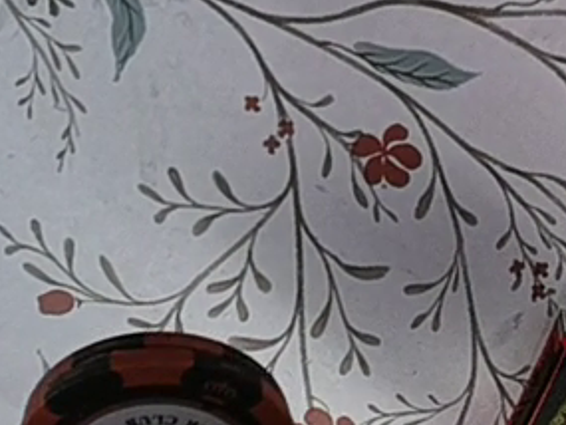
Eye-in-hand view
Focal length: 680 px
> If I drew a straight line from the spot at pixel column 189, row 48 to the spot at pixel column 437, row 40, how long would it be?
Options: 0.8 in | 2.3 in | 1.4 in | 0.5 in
2.3 in
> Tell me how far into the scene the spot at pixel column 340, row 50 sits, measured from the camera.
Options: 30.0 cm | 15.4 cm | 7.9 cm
15.4 cm
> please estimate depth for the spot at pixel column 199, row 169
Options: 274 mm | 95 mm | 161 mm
161 mm
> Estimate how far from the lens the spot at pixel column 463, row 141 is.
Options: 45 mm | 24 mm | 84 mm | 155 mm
155 mm
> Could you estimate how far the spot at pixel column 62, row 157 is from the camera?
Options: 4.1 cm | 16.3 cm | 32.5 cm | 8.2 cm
16.3 cm
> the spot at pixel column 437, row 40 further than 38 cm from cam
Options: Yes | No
No
